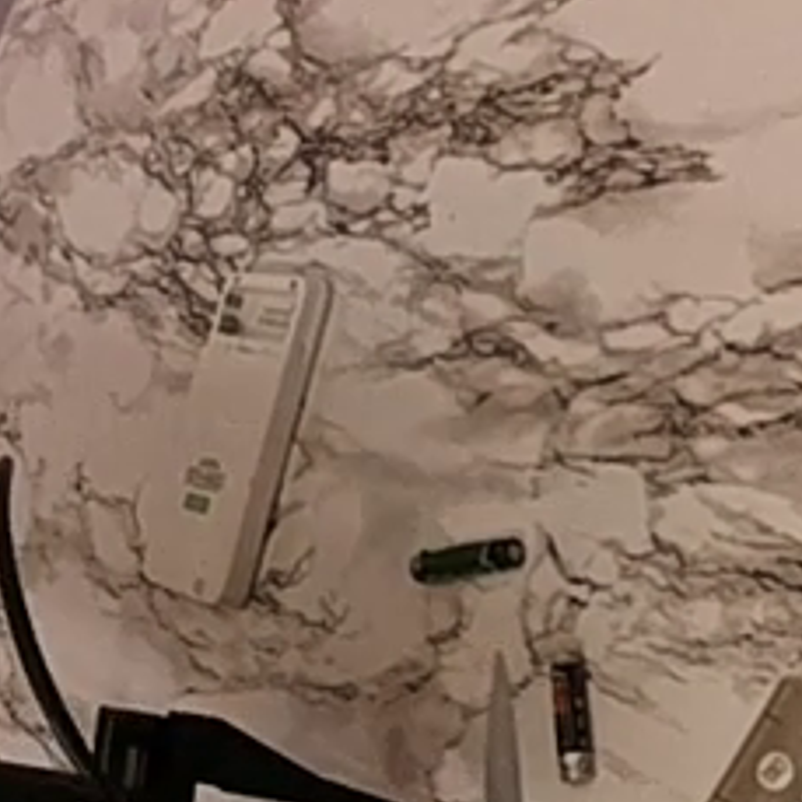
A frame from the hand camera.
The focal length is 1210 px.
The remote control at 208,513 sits 481 mm from the camera.
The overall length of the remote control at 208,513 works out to 136 mm.
